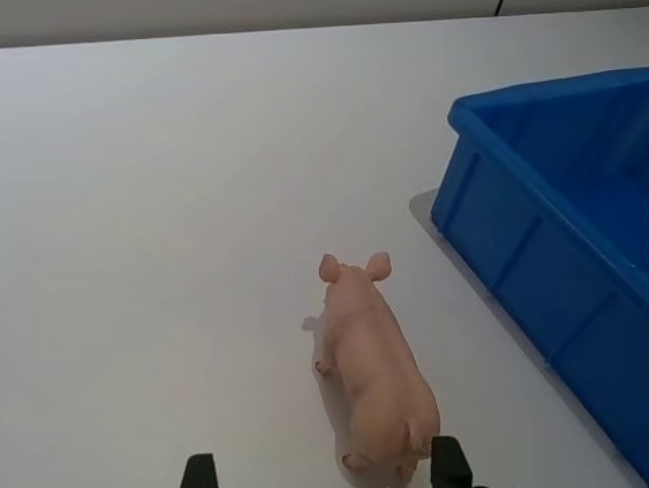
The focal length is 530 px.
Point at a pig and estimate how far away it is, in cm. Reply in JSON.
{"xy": [374, 375], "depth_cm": 18.9}
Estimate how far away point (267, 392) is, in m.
0.224
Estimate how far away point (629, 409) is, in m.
0.220
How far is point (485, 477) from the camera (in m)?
0.217
